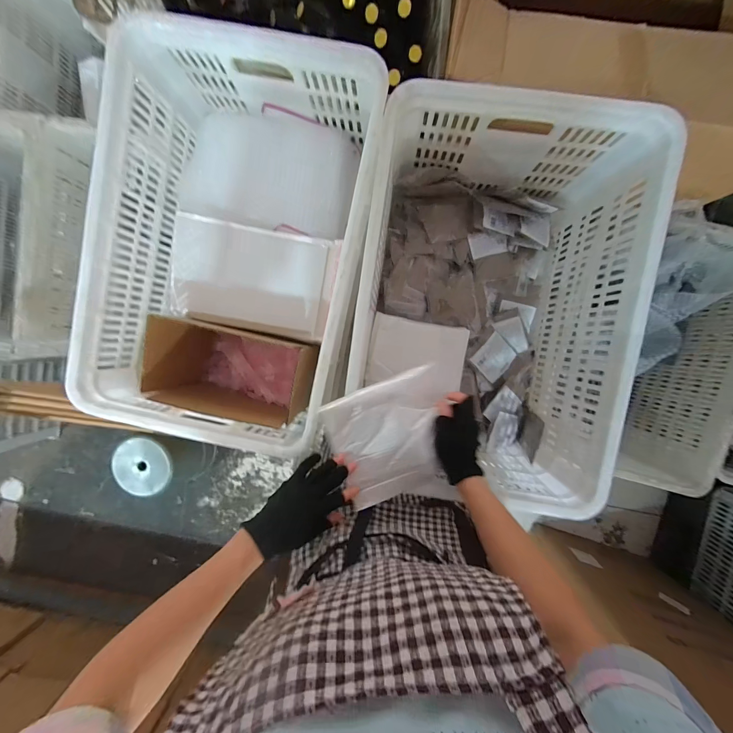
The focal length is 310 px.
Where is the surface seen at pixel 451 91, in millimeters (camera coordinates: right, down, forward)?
(120, -388, 444)

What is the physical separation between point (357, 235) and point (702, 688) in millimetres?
1150

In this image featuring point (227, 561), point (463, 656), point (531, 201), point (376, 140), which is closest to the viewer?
point (463, 656)

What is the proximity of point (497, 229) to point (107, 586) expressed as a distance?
1918 millimetres

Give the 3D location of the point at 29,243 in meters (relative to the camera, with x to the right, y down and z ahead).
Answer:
(-0.838, -0.305, 0.782)

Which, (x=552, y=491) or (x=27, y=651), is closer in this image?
(x=552, y=491)

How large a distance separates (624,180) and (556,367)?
0.334 m

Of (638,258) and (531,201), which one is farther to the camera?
(531,201)

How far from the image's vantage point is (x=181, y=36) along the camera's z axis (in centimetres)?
46.5

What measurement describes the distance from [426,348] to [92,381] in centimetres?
60.6

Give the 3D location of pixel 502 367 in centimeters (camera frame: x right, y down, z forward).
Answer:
(30.1, 0.2, 69.4)

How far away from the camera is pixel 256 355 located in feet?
2.234

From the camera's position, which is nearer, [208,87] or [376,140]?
[376,140]

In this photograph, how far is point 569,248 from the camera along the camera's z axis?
0.650 m

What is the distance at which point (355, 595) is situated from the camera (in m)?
0.242

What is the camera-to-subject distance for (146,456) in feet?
3.501

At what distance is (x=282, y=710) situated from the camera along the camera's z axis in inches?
6.65

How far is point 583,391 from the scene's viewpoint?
54.9cm

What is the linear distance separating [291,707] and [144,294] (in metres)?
0.674

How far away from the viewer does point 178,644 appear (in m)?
0.325

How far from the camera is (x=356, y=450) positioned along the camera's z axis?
0.491 m

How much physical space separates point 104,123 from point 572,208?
0.838m

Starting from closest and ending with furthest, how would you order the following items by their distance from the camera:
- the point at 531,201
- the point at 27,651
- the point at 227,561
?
the point at 227,561 → the point at 531,201 → the point at 27,651
